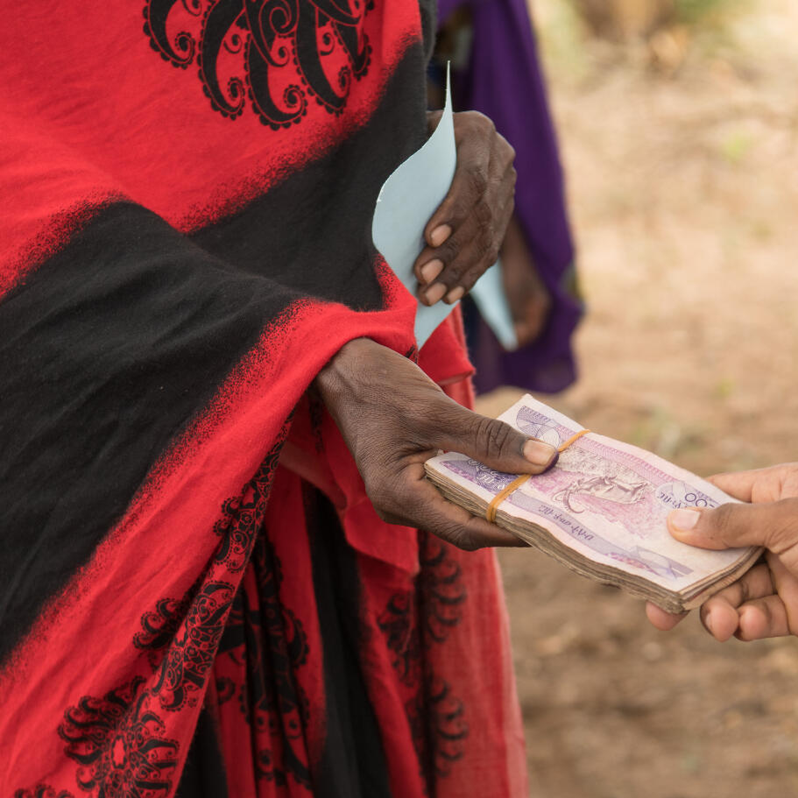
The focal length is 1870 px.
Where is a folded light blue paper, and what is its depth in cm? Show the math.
Location: (412, 222)
Opposite edges: (449, 67), (505, 348)
Apparent size = √((505 − 449)² + (348 − 67)²) = 287 px
Physical size ≈ 12.7 cm
Depth = focal length × physical size / apparent size = 1870 × 12.7 / 287 = 82.7 cm
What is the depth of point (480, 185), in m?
0.856
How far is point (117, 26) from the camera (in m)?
0.787
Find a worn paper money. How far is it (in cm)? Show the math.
Location: (600, 508)
Opposite edges: (441, 455), (744, 571)
Apparent size = √((744 − 441)² + (571 − 455)²) = 324 px
Physical size ≈ 14.0 cm
Depth = focal length × physical size / apparent size = 1870 × 14.0 / 324 = 80.8 cm
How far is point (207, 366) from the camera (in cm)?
76.2
